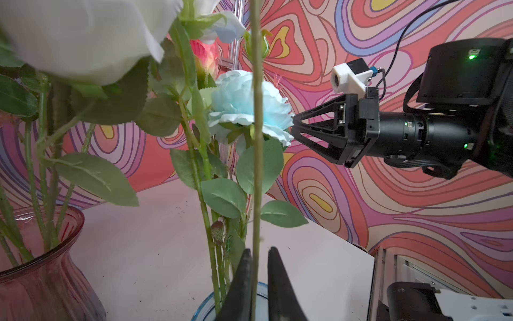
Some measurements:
Prompt: Move the end effector until it points at the vase at <45, 288> — how far in each direction, sideways and vertical?
A. left by 0.23 m / down by 0.12 m
B. right by 0.23 m / down by 0.12 m
C. left by 0.23 m / up by 0.12 m
D. right by 0.23 m / up by 0.12 m
Response: A

Prompt: Quick check: fingertips to the vase at <45, 288>, along the approach axis, how far?
A. 0.06 m
B. 0.01 m
C. 0.02 m
D. 0.03 m
Response: A

